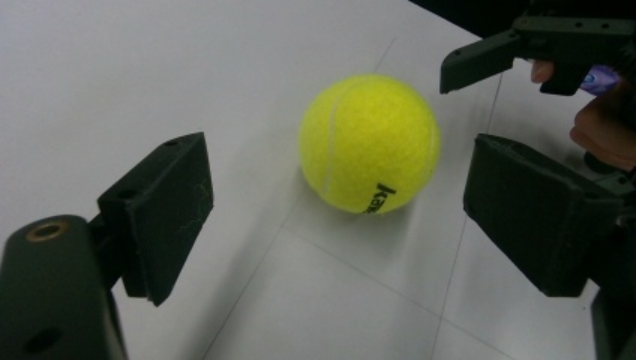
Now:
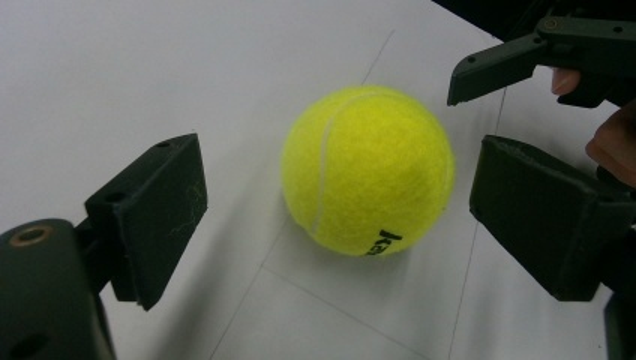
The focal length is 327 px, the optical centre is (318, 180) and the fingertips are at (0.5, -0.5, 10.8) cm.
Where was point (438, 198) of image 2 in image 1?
[424, 159]
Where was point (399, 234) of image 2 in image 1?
[393, 186]
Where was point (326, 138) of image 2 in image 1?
[333, 112]
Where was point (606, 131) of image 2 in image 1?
[585, 117]
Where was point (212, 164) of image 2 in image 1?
[240, 146]
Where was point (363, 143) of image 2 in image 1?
[362, 113]
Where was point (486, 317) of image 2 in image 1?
[479, 274]
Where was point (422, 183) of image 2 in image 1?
[409, 145]
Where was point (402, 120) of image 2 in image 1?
[393, 97]
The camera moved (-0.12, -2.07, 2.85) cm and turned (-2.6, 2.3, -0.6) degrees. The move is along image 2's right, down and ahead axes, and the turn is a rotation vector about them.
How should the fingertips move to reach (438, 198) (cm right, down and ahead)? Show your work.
Same point in image 1: (424, 159)
Lens distortion: small
Without the rotation = (424, 159) rotated by (2.6, -2.3, 0.6) degrees = (410, 145)
Disparity in y = 145 − 198 = -53 px
Pixels from centre = 145 − 180 = -35 px
Depth = (focal length × move down − pixels from centre × move ahead) / disparity = (327 × (-2.07) − (-35) × 2.85) / (-53) = (-676.89 − (-99.75)) / (-53) = -577.14 / (-53) = 10.9 cm
Right of the camera = (x − centre x) × depth / focal length = (438 − 318) × 10.9 / 327 = 4.0 cm
Down from the camera = (y − centre y) × depth / focal length = (198 − 180) × 10.9 / 327 = 0.6 cm
Offset = (right, down, depth) − fingertips = (4.0, 0.6, 10.9) − (0.5, -0.5, 10.8) = (3.5, 1.1, 0.1) cm
Would closing now pinch that exact spot? maybe
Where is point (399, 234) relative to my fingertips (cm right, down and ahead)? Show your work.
Same point in image 1: (393, 186)
Lens distortion: small
Without the rotation = (393, 186) rotated by (2.6, -2.3, 0.6) degrees = (379, 172)
Disparity in y = 172 − 234 = -62 px
Pixels from centre = 172 − 180 = -8 px
Depth = (focal length × move down − pixels from centre × move ahead) / disparity = (327 × (-2.07) − (-8) × 2.85) / (-62) = (-676.89 − (-22.8)) / (-62) = -654.09 / (-62) = 10.5 cm
Right of the camera = (x − centre x) × depth / focal length = (399 − 318) × 10.5 / 327 = 2.6 cm
Down from the camera = (y − centre y) × depth / focal length = (234 − 180) × 10.5 / 327 = 1.7 cm
Offset = (right, down, depth) − fingertips = (2.6, 1.7, 10.5) − (0.5, -0.5, 10.8) = (2.1, 2.2, -0.3) cm
Would closing now pinch that exact spot? no
